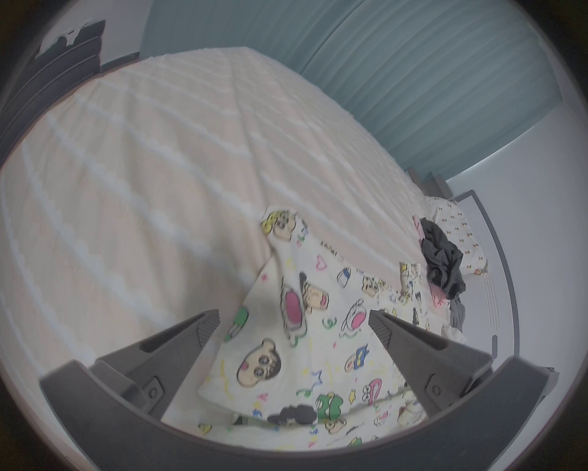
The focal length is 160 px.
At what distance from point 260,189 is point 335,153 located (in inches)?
11.56

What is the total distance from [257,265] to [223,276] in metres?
0.039

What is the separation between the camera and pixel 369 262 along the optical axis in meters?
0.299

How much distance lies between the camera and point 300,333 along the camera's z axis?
0.142 metres

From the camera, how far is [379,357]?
0.211 m

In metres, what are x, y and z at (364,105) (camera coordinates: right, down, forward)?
(0.559, -1.027, 0.965)

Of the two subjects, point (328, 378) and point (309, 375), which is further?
point (328, 378)

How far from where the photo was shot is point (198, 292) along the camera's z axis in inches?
5.29

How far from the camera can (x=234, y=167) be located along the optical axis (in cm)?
20.8

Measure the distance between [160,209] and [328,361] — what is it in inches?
10.45

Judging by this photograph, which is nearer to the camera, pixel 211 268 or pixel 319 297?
pixel 211 268

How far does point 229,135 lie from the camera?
22.5cm

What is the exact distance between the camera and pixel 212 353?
0.118 metres

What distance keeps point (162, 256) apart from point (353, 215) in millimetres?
331

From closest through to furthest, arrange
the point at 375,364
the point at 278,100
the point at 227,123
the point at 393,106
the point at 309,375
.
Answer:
the point at 309,375 → the point at 375,364 → the point at 227,123 → the point at 278,100 → the point at 393,106

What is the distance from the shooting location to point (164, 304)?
11.3 cm

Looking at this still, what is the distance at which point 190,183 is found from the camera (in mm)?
166

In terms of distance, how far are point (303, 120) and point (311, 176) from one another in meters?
0.221

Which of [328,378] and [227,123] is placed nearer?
[328,378]

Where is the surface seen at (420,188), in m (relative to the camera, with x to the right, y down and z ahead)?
(1.171, -0.435, 1.196)

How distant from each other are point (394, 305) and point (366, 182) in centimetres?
35.3

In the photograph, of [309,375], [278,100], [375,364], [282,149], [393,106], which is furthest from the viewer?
[393,106]

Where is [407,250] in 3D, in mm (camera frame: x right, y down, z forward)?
(369, 48, 445)
